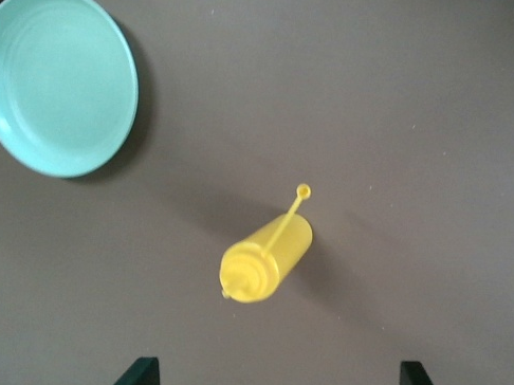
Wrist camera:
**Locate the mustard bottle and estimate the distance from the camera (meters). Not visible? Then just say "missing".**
(264, 259), 0.304 meters

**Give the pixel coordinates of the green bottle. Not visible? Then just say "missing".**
missing

